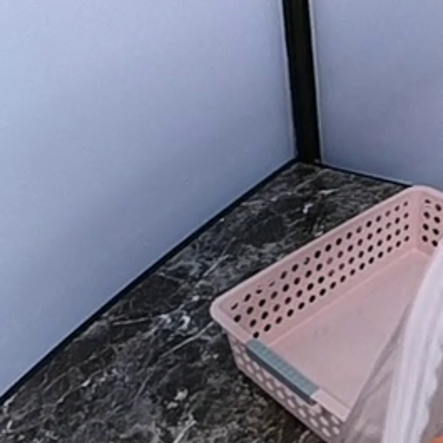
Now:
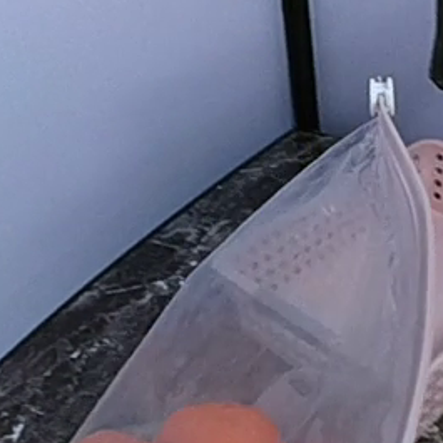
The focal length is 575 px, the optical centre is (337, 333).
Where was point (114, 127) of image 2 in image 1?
[122, 166]
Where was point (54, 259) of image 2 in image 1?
[66, 291]
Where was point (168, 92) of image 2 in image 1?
[173, 130]
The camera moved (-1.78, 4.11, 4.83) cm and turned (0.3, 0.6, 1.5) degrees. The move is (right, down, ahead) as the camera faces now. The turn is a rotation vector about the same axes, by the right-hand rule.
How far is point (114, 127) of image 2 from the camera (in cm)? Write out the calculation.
Match in image 1: (122, 166)
Lens distortion: too large to triangulate
Depth by eye ≈ 57.6 cm
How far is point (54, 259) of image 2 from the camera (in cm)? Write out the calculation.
Match in image 1: (66, 291)
Lens distortion: too large to triangulate
Depth by eye ≈ 55.9 cm
